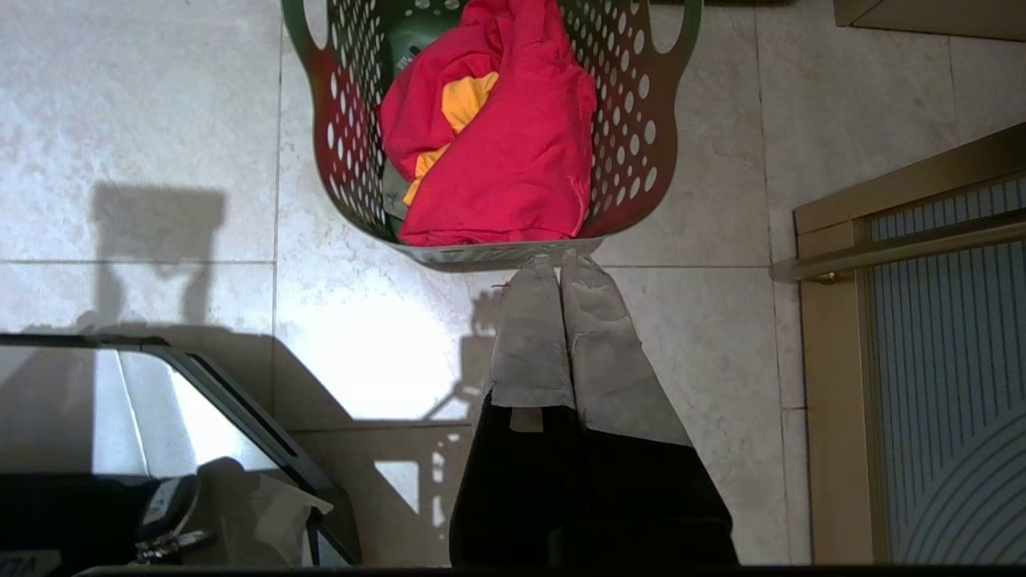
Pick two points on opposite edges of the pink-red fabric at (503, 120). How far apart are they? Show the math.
True size ≈ 24.7 cm
Opposite edges: (381, 126), (591, 116)
Apparent size = √((591 − 381)² + (126 − 116)²) = 210 px
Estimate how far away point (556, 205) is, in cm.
55.2
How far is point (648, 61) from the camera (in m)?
0.43
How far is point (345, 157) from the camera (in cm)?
44.9
